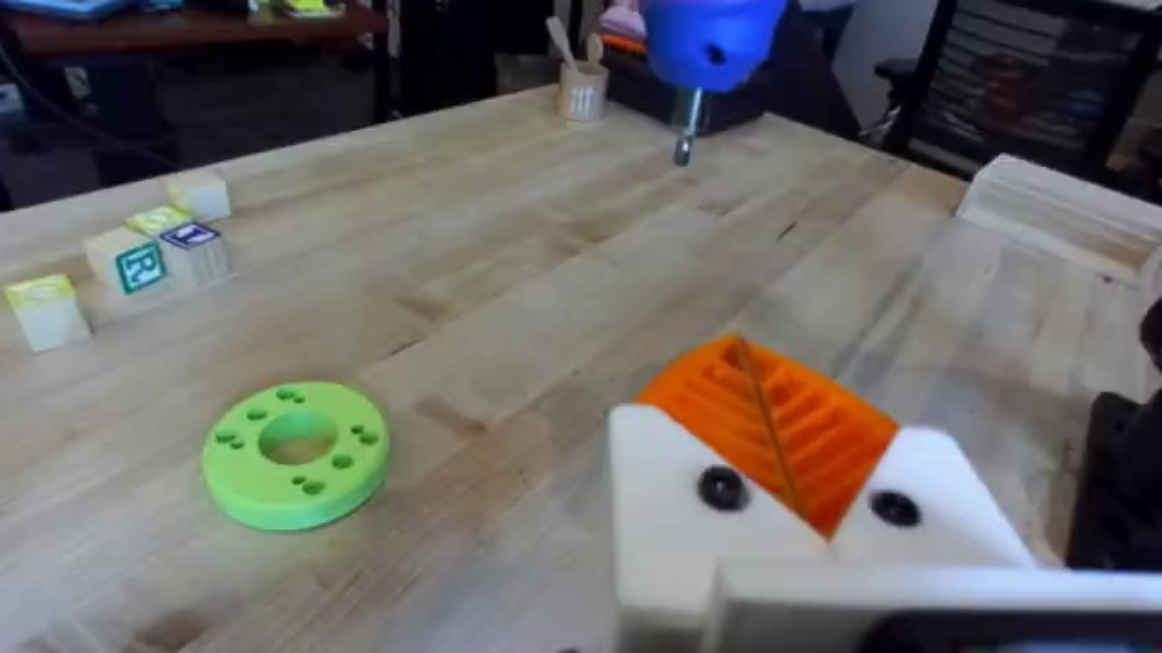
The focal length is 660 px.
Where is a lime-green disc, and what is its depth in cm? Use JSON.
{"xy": [296, 445], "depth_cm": 36.2}
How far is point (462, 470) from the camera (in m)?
0.369
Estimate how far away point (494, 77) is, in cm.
254.3
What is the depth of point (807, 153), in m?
0.863
